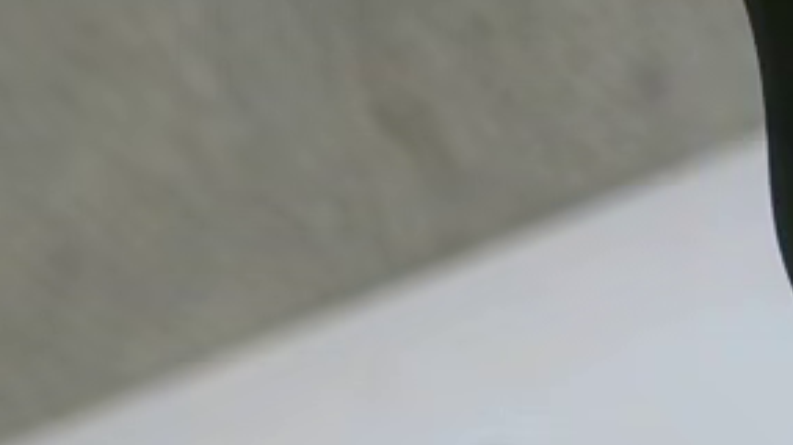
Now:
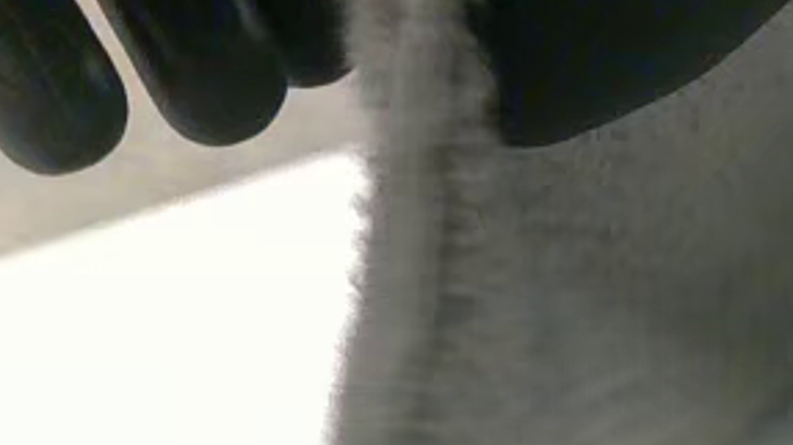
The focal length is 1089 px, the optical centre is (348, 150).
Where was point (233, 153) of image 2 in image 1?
[470, 202]
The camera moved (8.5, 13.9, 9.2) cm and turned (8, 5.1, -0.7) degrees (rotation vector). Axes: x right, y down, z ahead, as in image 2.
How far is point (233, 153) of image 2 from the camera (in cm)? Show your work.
In image 1: (470, 202)
Lens distortion: small
Corrected for the turn = (470, 202) rotated by (-8, -5.1, 0.7) degrees = (372, 357)
Disparity in y = 357 - 153 = 204 px
Pixels from centre = 357 - 150 = 207 px
Depth = (focal length * move down - pixels from centre * move ahead) / disparity = (1089 * 13.9 - 207 * 9.2) / 204 = (15137.1 - 1904.4) / 204 = 13232.7 / 204 = 64.9 cm
